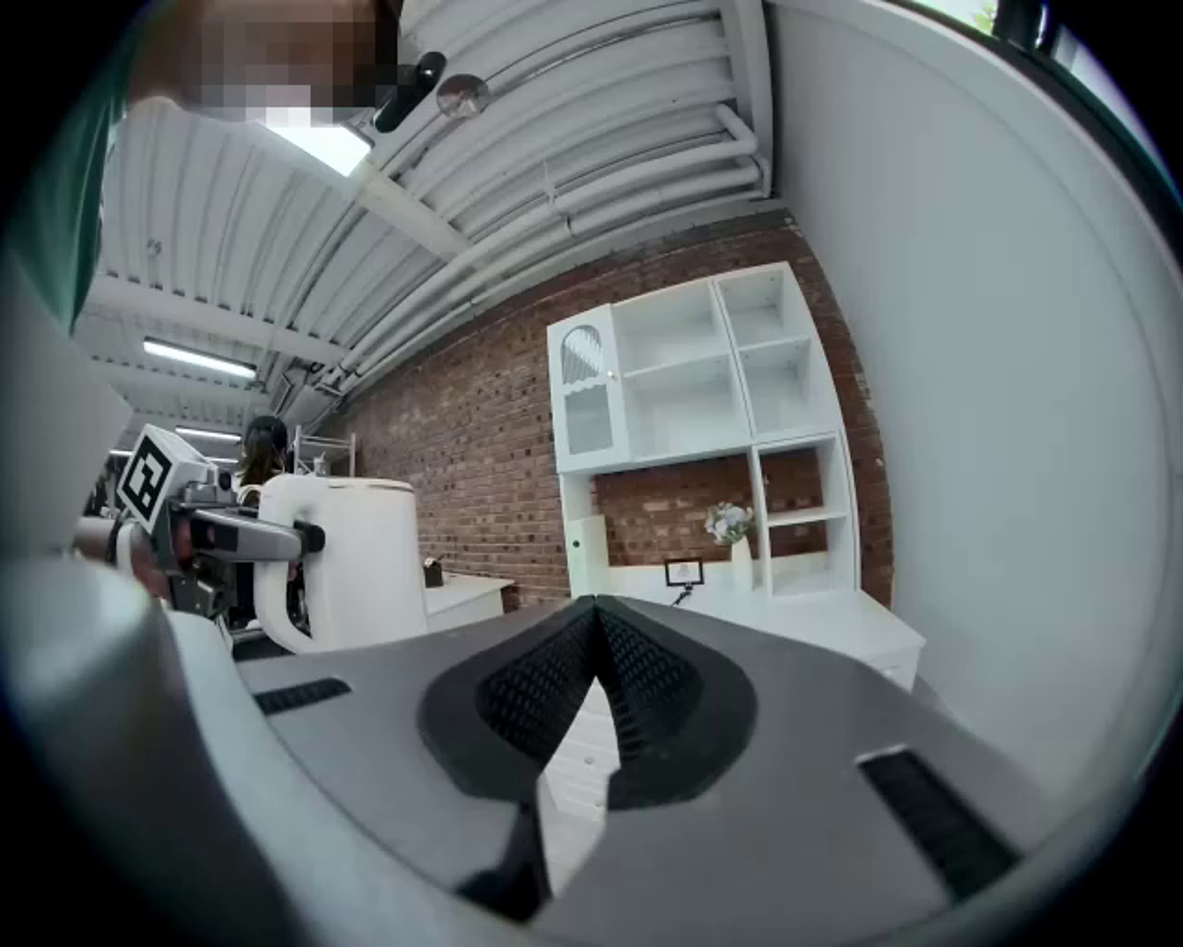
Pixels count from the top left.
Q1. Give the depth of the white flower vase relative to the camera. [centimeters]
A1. 89.7 centimetres

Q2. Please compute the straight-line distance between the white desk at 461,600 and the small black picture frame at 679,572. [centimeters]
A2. 102.5 centimetres

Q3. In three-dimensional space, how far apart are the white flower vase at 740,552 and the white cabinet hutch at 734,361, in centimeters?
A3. 65.6 centimetres

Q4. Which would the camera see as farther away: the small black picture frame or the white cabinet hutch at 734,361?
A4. the small black picture frame

